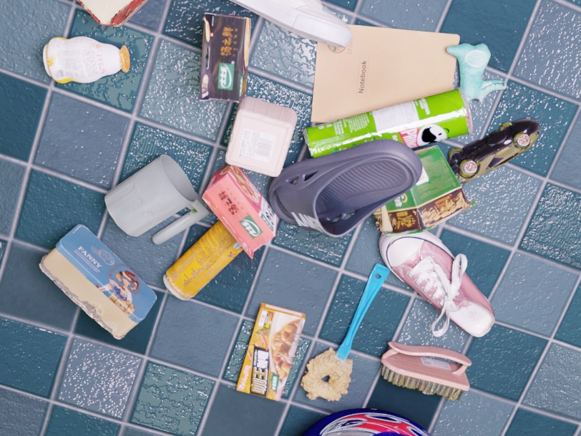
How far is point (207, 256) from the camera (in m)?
0.973
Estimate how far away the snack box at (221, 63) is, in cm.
89.5
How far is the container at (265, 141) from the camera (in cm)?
93.3
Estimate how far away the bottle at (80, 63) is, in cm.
91.5
